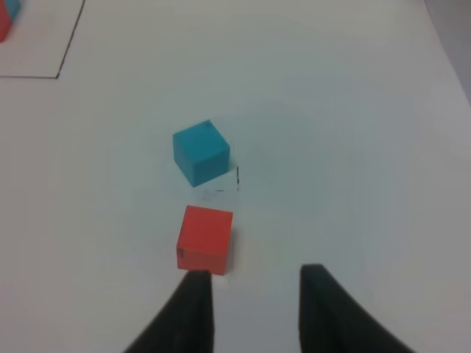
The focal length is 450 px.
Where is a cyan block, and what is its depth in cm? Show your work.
Location: (202, 151)
Edges: (191, 127), (212, 178)
Size in pixels = √((212 - 191)² + (178 - 127)²) = 55 px
Actual size ≈ 5.4 cm
Distance from the camera = focal length · actual size / size in pixels = 450 · 5.4 / 55 = 44.2 cm
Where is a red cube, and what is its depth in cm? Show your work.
Location: (204, 233)
Edges: (179, 236), (229, 244)
Size in pixels = √((229 - 179)² + (244 - 236)²) = 51 px
Actual size ≈ 4.1 cm
Distance from the camera = focal length · actual size / size in pixels = 450 · 4.1 / 51 = 36.2 cm
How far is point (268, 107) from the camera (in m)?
0.523
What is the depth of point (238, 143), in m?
0.485
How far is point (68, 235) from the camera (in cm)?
40.1
